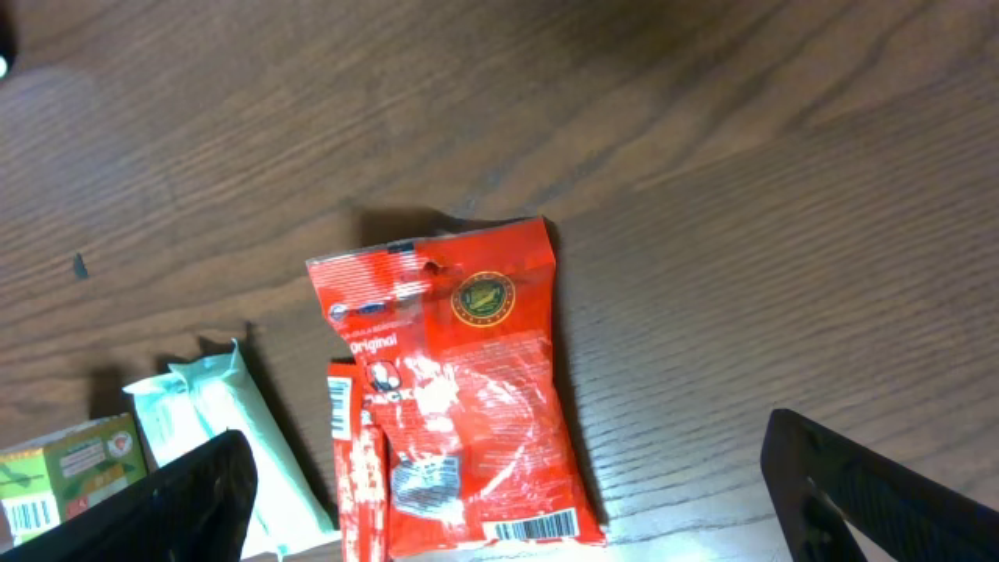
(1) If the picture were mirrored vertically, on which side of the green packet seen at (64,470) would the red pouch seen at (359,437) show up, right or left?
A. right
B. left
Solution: A. right
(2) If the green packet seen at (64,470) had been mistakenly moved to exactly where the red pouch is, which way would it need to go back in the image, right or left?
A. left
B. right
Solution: A. left
